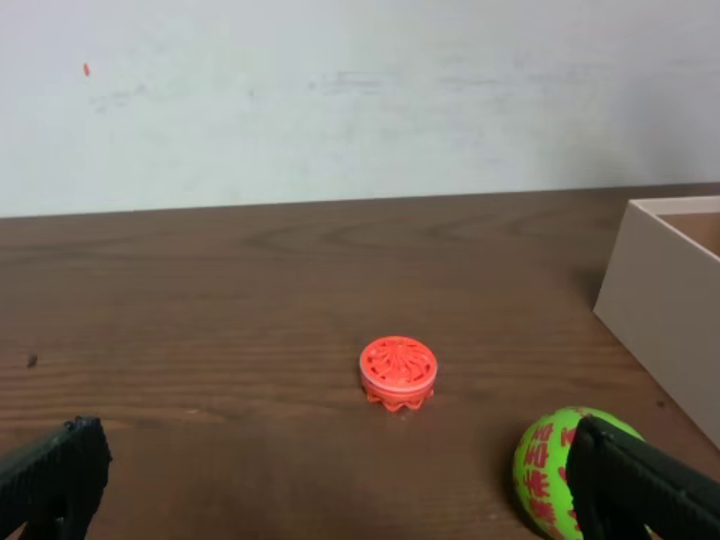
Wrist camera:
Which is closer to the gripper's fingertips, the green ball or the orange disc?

The answer is the green ball.

